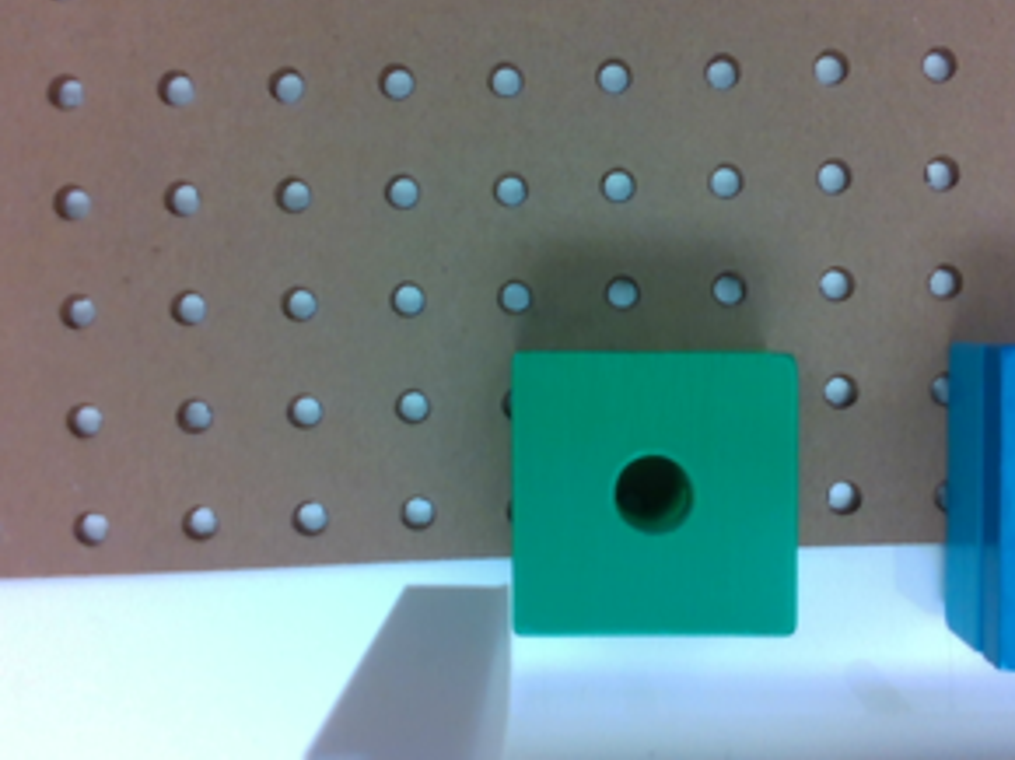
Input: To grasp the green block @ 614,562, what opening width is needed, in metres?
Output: approximately 0.056 metres
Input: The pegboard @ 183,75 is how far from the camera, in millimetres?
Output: approximately 243 millimetres
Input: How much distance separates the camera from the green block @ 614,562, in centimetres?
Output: approximately 21.7 centimetres
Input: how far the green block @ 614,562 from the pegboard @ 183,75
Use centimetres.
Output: approximately 14.4 centimetres
